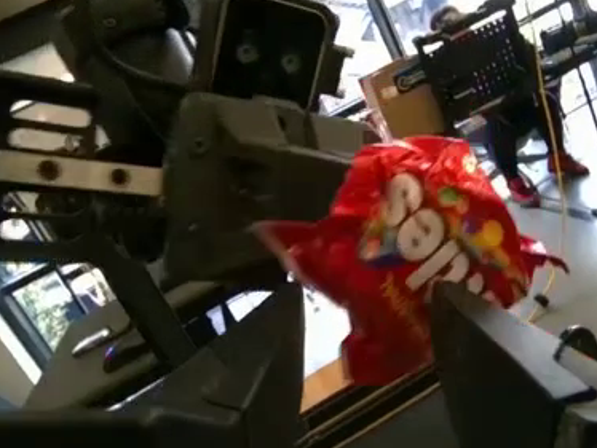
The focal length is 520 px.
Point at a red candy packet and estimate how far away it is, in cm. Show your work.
Location: (417, 228)
Edges: (331, 298), (492, 191)
Size in the image = sqrt((492 - 331)^2 + (298 - 191)^2) = 193 px
Physical size: about 4.5 cm
Depth = focal length * physical size / size in the image = 520 * 4.5 / 193 = 12.1 cm
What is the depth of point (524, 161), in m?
3.27
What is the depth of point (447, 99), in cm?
228.4
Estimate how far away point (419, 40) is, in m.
2.22
